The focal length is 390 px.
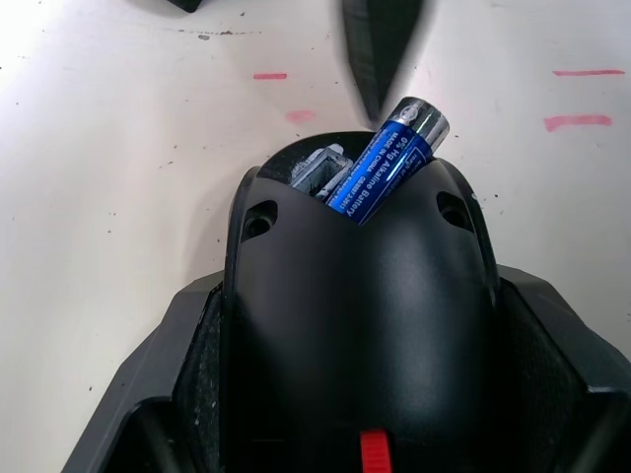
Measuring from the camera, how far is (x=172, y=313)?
72mm

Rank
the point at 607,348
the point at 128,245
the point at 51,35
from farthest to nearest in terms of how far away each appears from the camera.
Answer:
the point at 51,35 > the point at 128,245 > the point at 607,348

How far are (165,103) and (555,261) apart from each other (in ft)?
0.428

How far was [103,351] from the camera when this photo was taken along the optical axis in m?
0.099

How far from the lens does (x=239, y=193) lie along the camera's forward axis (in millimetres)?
94

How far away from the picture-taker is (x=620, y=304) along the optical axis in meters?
0.098

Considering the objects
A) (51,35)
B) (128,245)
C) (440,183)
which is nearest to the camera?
(440,183)

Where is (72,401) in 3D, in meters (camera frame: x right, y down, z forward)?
(-0.061, 0.041, 0.094)

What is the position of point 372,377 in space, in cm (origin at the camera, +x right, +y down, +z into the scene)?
(1.0, 2.6, 7.2)

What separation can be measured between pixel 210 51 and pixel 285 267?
0.330 ft

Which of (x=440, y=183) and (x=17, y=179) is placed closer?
(x=440, y=183)

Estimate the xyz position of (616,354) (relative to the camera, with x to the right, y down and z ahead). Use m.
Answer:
(0.047, 0.018, 0.060)

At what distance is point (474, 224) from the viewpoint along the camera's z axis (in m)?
0.086

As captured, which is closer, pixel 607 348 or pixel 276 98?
pixel 607 348

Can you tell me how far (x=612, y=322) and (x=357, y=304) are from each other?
71mm

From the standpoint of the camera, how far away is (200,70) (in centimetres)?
13.5

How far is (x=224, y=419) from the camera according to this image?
0.235 ft

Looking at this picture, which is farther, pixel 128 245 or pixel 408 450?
pixel 128 245

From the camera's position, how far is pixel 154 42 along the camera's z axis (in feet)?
0.463

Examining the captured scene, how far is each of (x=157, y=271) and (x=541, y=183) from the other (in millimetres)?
114

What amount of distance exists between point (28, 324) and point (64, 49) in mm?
104

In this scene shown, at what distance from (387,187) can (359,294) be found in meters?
0.025

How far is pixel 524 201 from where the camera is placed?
111mm
